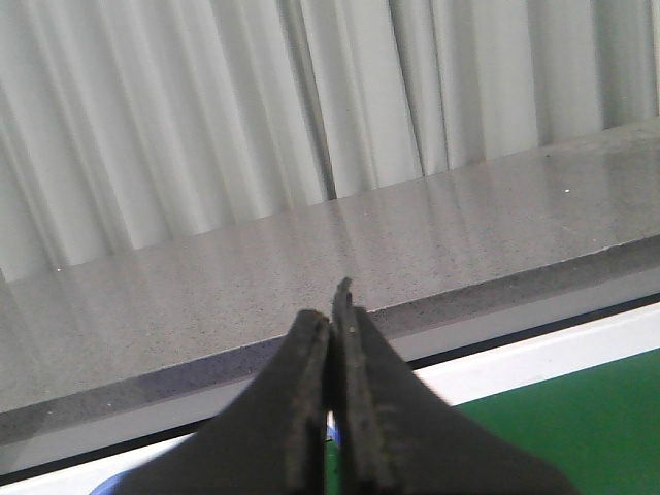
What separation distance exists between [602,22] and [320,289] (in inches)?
38.70

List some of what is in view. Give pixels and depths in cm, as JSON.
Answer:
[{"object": "grey stone ledge", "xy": [310, 268], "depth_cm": 81.9}]

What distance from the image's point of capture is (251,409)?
7.6 centimetres

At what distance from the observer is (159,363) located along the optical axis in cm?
61.9

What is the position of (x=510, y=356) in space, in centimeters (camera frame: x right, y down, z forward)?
(22.3, 16.3, 63.1)

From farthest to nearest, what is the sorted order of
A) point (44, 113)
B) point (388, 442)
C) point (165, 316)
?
point (44, 113) → point (165, 316) → point (388, 442)

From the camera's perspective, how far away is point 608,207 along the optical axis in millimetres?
754

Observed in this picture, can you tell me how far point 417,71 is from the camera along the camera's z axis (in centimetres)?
117.1

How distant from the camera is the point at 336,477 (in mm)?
342

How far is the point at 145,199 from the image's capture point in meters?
1.193

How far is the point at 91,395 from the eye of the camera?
0.605 m

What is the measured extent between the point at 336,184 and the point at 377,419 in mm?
1165

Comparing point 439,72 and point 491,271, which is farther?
point 439,72

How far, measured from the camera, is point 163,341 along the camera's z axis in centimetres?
67.9

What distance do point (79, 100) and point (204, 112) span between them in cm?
26.3

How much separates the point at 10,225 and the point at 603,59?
1.435m

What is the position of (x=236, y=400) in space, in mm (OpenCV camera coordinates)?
(-15, 27, 79)

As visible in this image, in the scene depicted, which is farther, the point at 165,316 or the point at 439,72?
the point at 439,72
